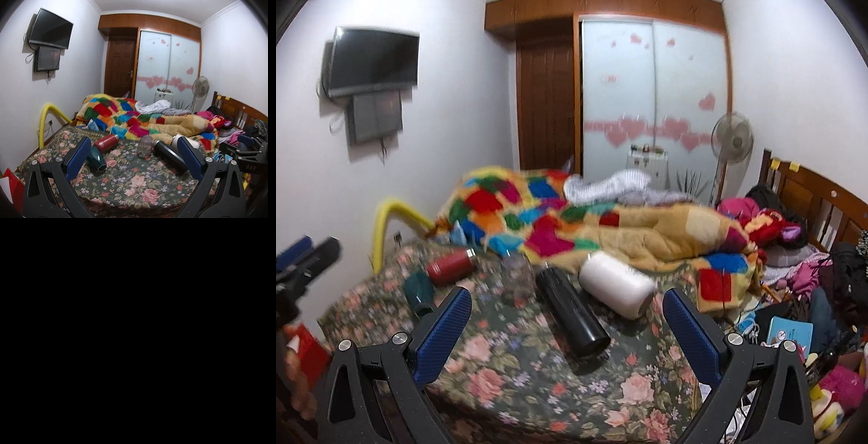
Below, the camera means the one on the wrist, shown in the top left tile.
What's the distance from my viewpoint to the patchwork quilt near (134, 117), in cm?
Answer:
Its depth is about 95.8 centimetres.
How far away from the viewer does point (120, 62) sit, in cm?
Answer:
About 273.2 centimetres from the camera.
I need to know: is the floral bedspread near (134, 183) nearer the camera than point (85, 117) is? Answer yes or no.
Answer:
Yes.
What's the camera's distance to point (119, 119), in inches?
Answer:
Maybe 38.3 inches.
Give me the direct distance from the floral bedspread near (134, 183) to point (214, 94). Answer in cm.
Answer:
About 184.9 centimetres, straight-line.
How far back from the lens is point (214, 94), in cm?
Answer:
Approximately 138.9 centimetres.
